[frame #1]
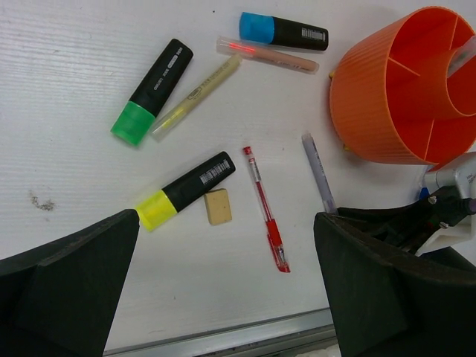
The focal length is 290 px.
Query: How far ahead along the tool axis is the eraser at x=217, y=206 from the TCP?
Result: 8.3 centimeters.
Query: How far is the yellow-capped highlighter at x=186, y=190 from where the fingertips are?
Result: 12.8 centimeters.
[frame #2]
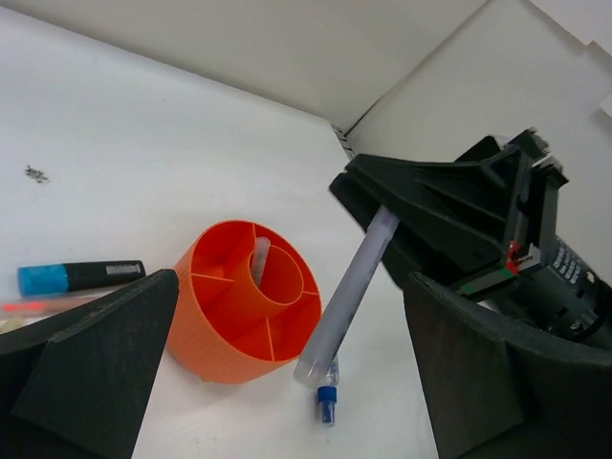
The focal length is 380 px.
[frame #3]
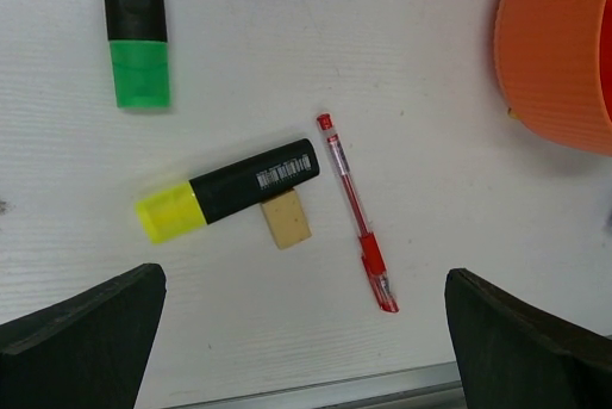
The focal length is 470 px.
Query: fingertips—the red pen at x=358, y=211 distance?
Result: 15.6 centimeters.
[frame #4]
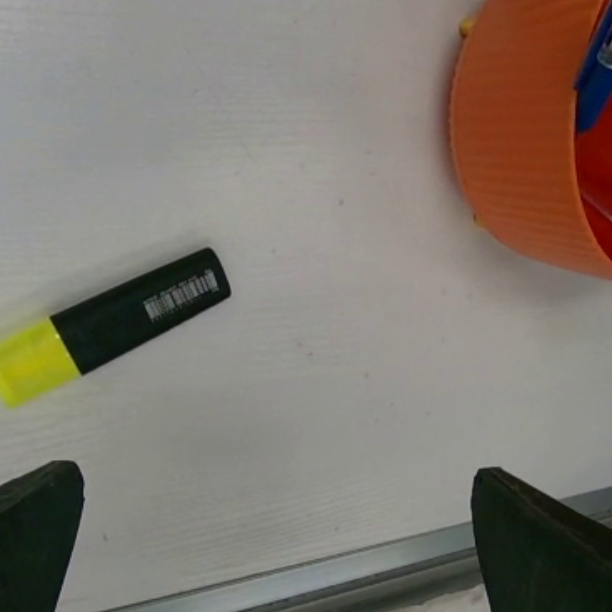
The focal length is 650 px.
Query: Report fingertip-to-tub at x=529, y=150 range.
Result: 18.5 centimeters.
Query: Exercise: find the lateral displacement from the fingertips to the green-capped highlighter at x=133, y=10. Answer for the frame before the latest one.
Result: Left 8.2 centimeters.
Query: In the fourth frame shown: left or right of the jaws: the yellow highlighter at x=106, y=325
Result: Left.
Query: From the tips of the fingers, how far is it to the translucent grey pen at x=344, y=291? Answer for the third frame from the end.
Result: 2.3 centimeters.
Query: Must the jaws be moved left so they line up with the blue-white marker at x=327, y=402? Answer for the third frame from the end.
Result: Nope.
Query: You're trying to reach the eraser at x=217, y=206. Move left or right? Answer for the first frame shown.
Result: Left.
